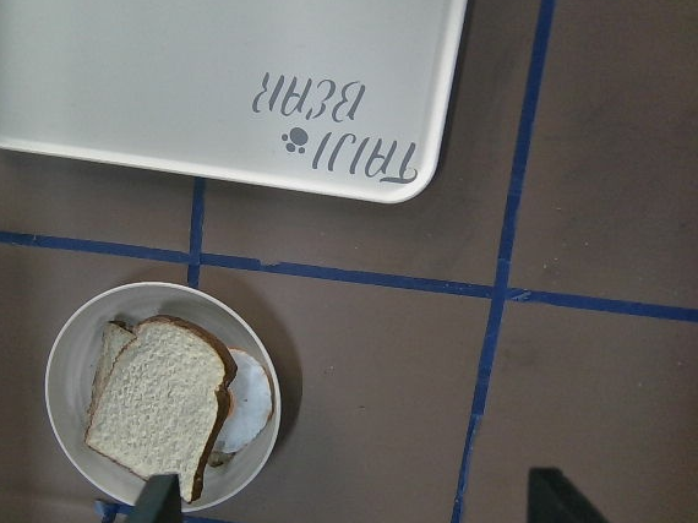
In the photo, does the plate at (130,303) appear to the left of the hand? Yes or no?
Yes.
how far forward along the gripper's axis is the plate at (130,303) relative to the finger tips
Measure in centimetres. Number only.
31
